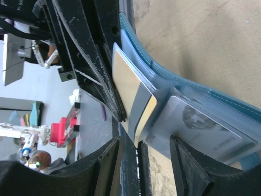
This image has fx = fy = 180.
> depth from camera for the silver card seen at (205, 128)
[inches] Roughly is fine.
5 inches.
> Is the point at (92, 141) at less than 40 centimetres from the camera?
No.
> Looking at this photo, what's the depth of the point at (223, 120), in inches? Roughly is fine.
4 inches.
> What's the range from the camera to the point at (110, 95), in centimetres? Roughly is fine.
16 centimetres.
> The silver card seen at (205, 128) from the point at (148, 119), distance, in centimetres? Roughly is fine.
4 centimetres.
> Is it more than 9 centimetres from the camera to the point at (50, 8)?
Yes.
